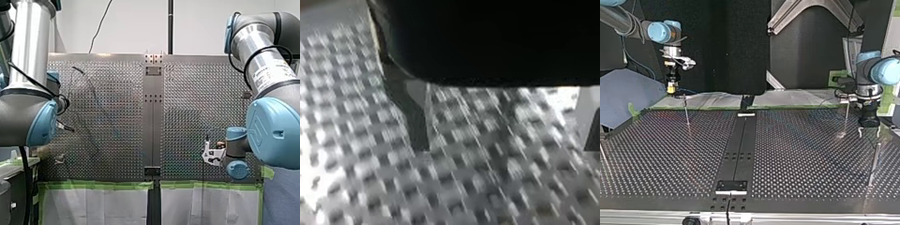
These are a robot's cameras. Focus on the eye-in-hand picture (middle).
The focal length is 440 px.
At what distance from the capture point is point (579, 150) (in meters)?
0.230

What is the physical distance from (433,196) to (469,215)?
2.3 centimetres

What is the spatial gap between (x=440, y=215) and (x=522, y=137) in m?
0.065

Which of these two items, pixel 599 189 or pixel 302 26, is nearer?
pixel 599 189

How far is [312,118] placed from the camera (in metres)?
0.296

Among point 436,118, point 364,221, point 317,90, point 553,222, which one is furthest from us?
point 317,90

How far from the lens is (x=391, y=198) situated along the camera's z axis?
23.3 centimetres

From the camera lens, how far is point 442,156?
0.248 meters

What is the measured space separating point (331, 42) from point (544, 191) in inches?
8.97

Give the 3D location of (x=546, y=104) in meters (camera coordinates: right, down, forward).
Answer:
(0.058, -0.005, 0.261)

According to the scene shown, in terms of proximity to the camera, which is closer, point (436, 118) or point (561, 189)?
point (561, 189)

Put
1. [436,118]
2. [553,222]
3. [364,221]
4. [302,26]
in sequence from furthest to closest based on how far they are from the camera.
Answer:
[302,26] → [436,118] → [364,221] → [553,222]

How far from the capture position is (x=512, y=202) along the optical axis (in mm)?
215

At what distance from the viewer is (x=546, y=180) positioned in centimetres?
22.1

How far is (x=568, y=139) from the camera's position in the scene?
0.780 ft

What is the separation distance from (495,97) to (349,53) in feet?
0.436

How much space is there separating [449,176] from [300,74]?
0.164 m

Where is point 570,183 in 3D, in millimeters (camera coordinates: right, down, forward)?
(60, 36, 216)

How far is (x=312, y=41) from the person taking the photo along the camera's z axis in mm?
372

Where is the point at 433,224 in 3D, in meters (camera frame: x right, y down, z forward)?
(-0.008, 0.055, 0.216)

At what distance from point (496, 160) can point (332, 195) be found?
0.303ft

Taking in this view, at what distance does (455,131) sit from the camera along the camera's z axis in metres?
0.260

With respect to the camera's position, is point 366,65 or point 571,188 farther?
point 366,65
